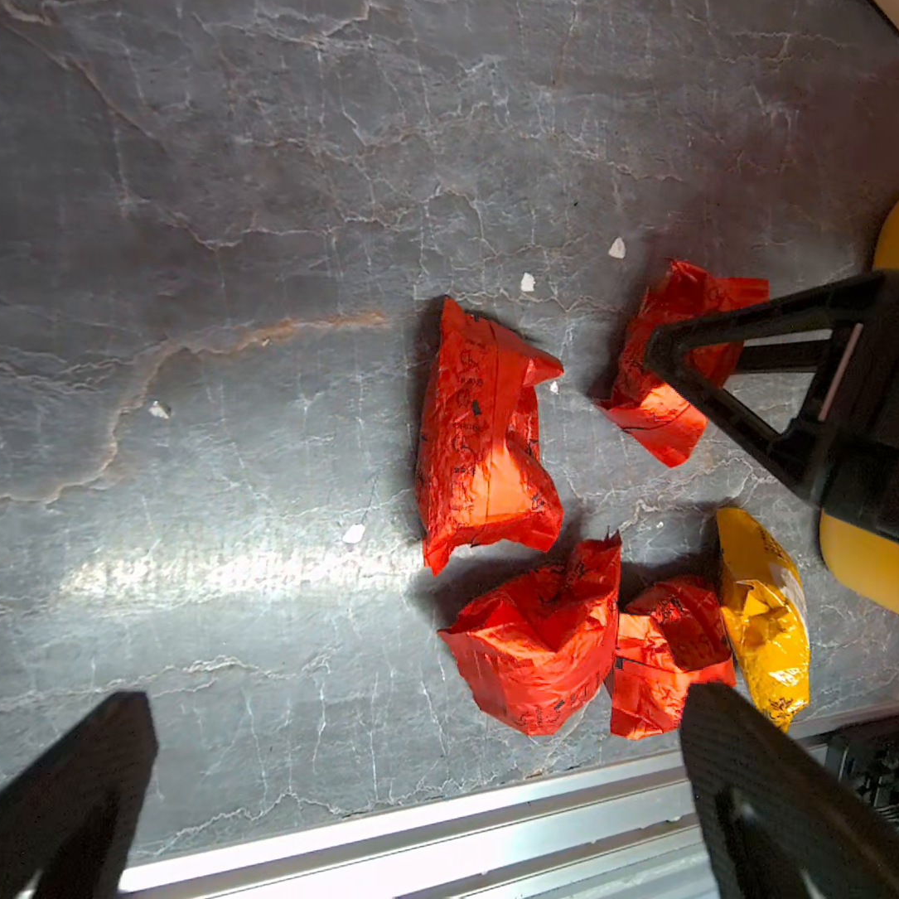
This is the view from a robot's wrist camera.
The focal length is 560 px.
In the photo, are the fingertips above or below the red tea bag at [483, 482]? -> In the photo, the fingertips are below the red tea bag at [483, 482].
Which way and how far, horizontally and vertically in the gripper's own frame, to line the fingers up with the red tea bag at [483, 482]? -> To center the red tea bag at [483, 482] on the tool axis, the gripper moves 22 millimetres right and 24 millimetres down.
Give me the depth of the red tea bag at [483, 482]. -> The distance from the camera to the red tea bag at [483, 482] is 194 millimetres.
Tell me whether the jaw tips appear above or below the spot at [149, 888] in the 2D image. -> In the 2D image, the jaw tips are above the spot at [149, 888].
